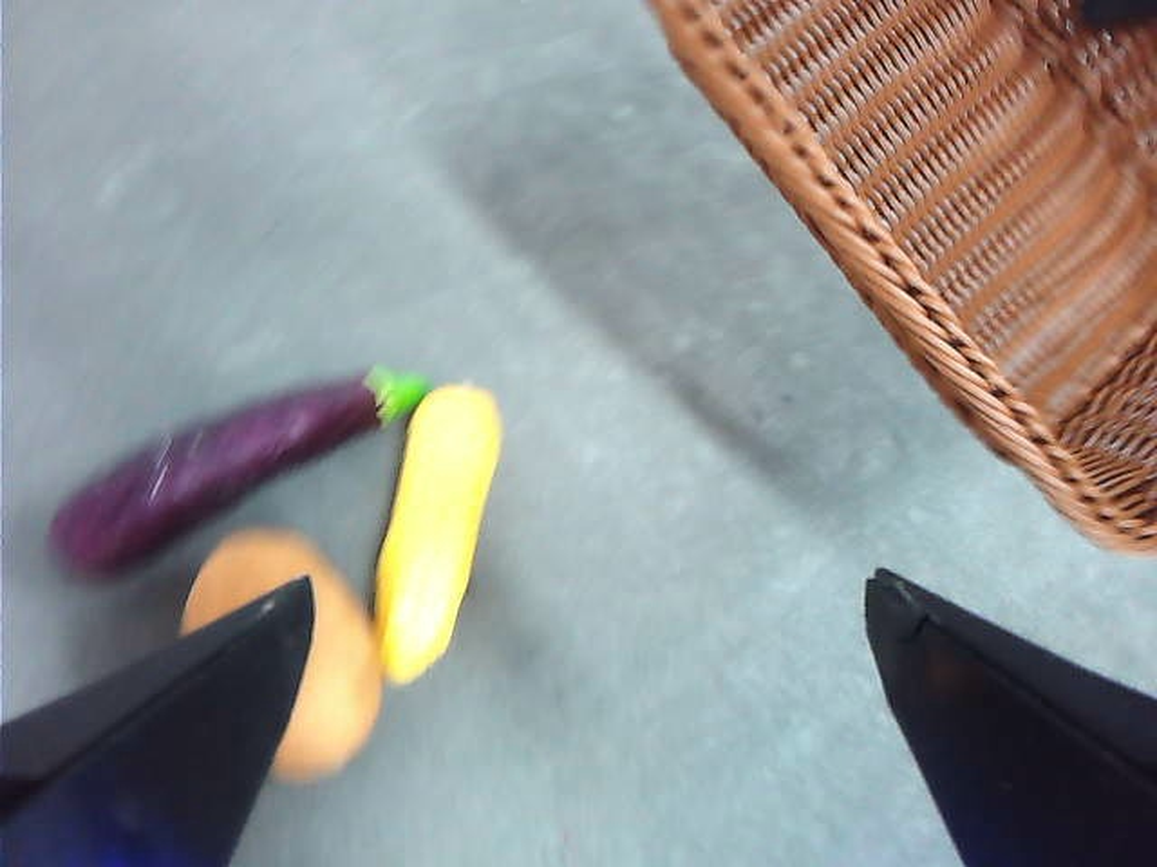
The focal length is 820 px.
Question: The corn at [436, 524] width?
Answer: approximately 4.0 cm

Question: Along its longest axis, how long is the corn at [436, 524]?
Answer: approximately 14.0 cm

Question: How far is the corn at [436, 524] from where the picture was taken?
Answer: approximately 35.1 cm

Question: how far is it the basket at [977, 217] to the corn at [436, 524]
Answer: approximately 27.1 cm

